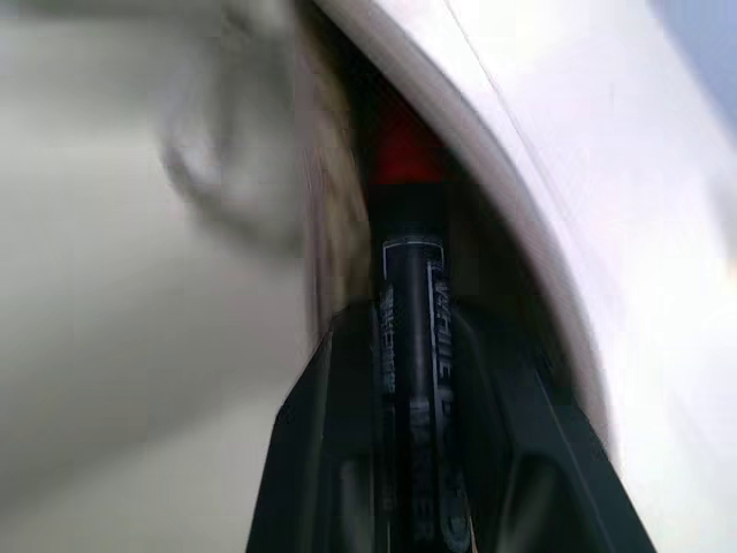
<question>Depth of the red marker at <410, 346> from the viewer? [centimetres] Roughly is fine.</question>
<answer>8 centimeters</answer>
<question>How far from the camera would you say the surface at <93, 333> is? [centimetres] Roughly is fine.</question>
<answer>14 centimeters</answer>
<question>what is distance of the surface at <114, 227> to the camera
[centimetres] Roughly is fine.</question>
<answer>15 centimeters</answer>
<question>Is it the surface at <356, 278> or the surface at <209, 143> that's closer to the camera?</question>
<answer>the surface at <356, 278></answer>
<question>Estimate the camera's range to the surface at <404, 381>. [centimetres] Roughly is fine.</question>
<answer>8 centimeters</answer>
<question>Is the surface at <226, 212> or the surface at <441, 199> the nearer one?</question>
<answer>the surface at <441, 199></answer>
<question>What is the direct line distance between the red marker at <410, 346> and the surface at <93, 333>? [centimetres] Roughly is fine.</question>
<answer>11 centimeters</answer>
<question>I'd like to know the distance between the surface at <356, 278> and the surface at <114, 227>. [centimetres] Roughly is fine.</question>
<answer>10 centimeters</answer>
